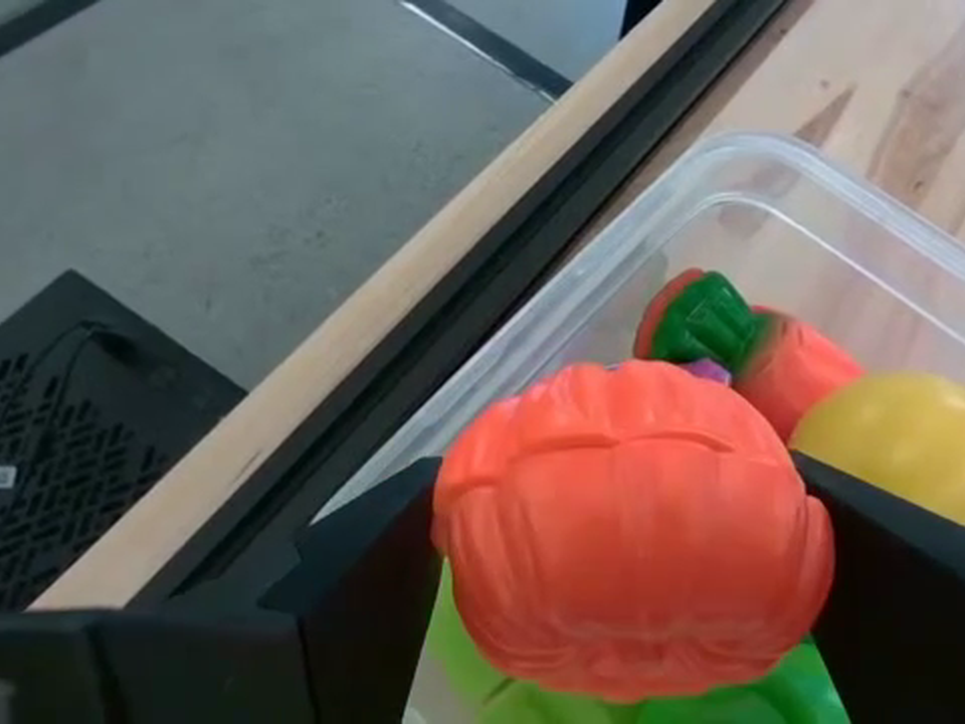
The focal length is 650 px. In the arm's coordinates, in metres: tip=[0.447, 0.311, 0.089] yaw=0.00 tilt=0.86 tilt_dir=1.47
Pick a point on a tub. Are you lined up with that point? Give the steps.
Tub: at (861, 192)
Spot straight below the gripper: (605, 482)
Offset right in the picture ≈ 0.072 m
Offset up in the picture ≈ 0.083 m
Picture right, in the arm's axes = (cos(yaw), sin(yaw)) = (cos(0.00), sin(0.00)) = (1.000, 0.000)
Picture up, in the arm's axes = (-sin(yaw), cos(yaw)) = (0.000, 1.000)
Move = offset right × picture right + offset up × picture up = 0.072 × (1.000, 0.000) + 0.083 × (0.000, 1.000) = (0.072, 0.083) m
New position = tip + move = (0.447, 0.311) + (0.072, 0.083) = (0.519, 0.394) m
Length of the move = √(0.072² + 0.083²) = 0.110 m
Lined up (within 0.02 m)? 0.110 ≥ 0.02, so no
